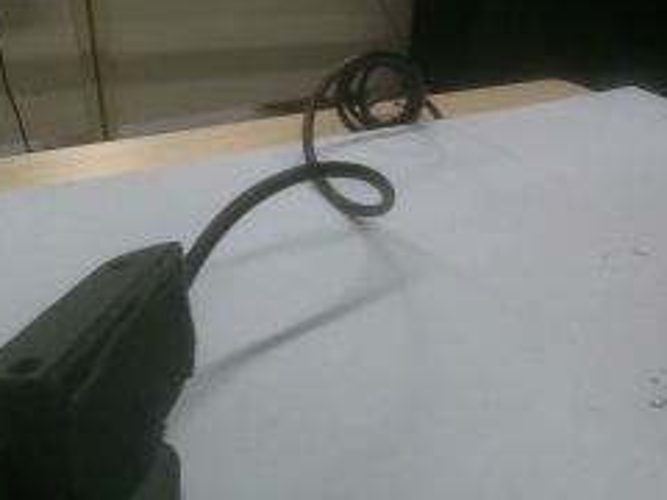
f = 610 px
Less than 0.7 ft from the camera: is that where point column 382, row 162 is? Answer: nope
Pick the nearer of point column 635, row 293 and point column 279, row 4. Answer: point column 635, row 293
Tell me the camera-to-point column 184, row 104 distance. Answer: 5.0 ft
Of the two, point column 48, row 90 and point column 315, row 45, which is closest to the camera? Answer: point column 48, row 90
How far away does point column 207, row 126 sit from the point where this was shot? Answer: 5.0 ft
